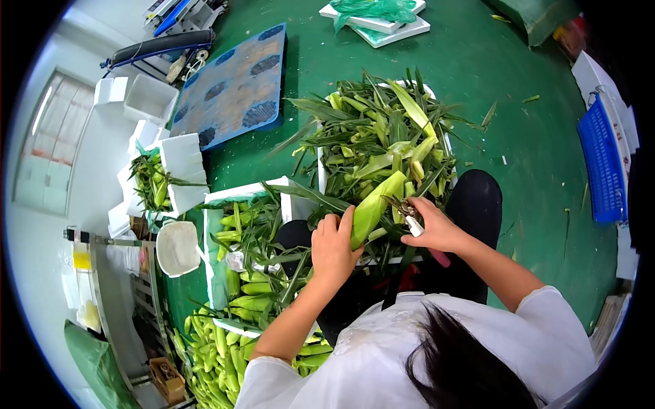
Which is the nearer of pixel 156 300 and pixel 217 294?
pixel 217 294

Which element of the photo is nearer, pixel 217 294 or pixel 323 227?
pixel 323 227

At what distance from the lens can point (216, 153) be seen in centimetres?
132.9

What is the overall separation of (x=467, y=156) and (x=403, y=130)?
506 millimetres

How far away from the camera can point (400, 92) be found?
556 millimetres

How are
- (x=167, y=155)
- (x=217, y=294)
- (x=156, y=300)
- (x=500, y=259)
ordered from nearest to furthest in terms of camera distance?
(x=500, y=259) < (x=217, y=294) < (x=167, y=155) < (x=156, y=300)

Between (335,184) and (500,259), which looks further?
(335,184)

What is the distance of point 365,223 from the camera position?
15.44 inches

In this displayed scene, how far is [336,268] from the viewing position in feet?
1.213

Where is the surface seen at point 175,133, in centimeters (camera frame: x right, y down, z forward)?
(-131.2, -60.1, 144.0)

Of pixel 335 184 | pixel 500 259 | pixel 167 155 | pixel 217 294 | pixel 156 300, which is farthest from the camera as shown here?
pixel 156 300

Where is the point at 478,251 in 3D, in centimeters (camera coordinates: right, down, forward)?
(27.2, 8.8, 28.9)

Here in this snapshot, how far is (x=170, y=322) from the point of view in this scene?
1399 millimetres

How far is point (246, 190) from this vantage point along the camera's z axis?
0.798 meters

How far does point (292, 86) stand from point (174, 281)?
1.794 metres

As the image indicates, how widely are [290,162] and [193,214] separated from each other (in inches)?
35.69

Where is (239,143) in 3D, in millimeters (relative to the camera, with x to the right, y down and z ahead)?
(-549, -374, 1250)

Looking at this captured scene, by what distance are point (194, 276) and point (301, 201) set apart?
3.658 feet

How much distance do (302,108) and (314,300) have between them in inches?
24.49

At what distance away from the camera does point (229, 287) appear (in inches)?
32.95

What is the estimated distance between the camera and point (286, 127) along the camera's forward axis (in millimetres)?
1125

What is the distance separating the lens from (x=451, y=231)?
0.329 m

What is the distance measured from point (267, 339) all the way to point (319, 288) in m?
0.157
